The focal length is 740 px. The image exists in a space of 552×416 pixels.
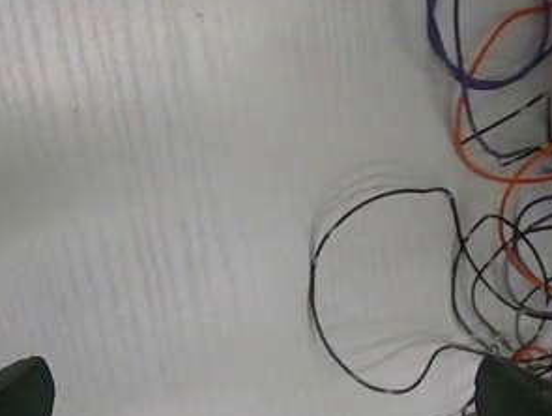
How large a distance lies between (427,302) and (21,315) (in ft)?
0.52

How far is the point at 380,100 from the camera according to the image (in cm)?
26.3

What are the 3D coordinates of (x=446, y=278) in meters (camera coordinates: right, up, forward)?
(0.067, -0.029, 0.295)

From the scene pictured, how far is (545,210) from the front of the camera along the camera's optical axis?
1.033 ft

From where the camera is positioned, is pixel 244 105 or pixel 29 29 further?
pixel 244 105

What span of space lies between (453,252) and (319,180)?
7.3 centimetres

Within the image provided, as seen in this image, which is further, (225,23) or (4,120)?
(225,23)

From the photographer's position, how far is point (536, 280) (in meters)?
0.32

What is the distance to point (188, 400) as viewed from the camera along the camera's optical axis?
24.9cm

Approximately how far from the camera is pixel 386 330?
0.936 feet

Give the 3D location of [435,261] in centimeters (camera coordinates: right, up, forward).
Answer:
(6.1, -2.2, 29.0)

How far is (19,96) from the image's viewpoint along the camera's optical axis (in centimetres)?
20.5

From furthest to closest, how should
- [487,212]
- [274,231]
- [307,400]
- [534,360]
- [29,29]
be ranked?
[534,360] > [487,212] > [307,400] > [274,231] > [29,29]

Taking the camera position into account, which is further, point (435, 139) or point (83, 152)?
point (435, 139)

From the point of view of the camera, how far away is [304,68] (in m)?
0.25

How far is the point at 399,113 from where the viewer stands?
0.27 meters

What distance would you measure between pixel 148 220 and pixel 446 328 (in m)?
0.14

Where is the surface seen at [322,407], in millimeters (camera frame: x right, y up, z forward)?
(16, -79, 278)

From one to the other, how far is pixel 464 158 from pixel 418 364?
8.6cm

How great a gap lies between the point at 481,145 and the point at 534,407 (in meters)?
0.19

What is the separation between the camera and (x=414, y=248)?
0.28m

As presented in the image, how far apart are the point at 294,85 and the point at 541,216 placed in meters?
0.14

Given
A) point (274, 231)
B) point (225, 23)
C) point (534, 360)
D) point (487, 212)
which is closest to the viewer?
point (225, 23)
